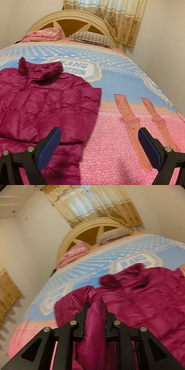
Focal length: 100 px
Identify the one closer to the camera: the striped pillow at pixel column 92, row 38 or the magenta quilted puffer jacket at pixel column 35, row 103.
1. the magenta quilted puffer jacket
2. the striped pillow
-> 1
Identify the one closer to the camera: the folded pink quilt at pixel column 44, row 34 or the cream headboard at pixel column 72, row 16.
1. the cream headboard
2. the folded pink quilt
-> 2
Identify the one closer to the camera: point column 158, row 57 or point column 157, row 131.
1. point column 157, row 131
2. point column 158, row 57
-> 1
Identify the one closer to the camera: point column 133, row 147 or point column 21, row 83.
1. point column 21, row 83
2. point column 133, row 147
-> 2
